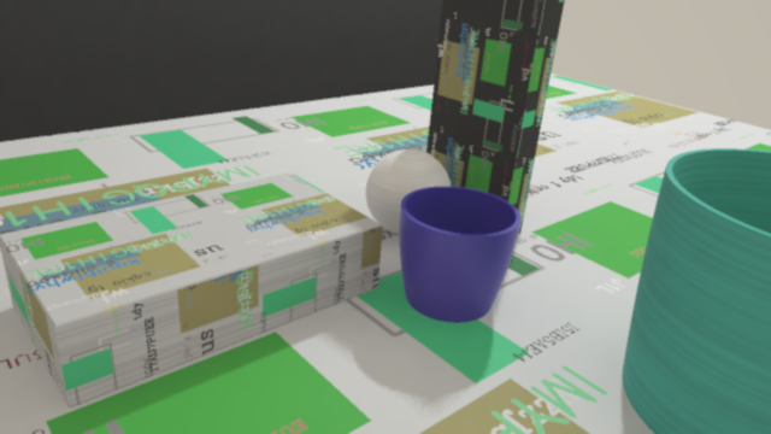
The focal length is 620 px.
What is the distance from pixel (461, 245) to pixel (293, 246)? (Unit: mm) 82 mm
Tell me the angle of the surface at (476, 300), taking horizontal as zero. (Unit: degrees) 79 degrees
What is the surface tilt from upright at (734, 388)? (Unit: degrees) 4 degrees
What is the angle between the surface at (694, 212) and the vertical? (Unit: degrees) 1 degree
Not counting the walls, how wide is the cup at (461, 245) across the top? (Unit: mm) 58 mm
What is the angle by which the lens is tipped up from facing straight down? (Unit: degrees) 65 degrees
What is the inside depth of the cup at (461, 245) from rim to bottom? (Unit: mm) 51 mm
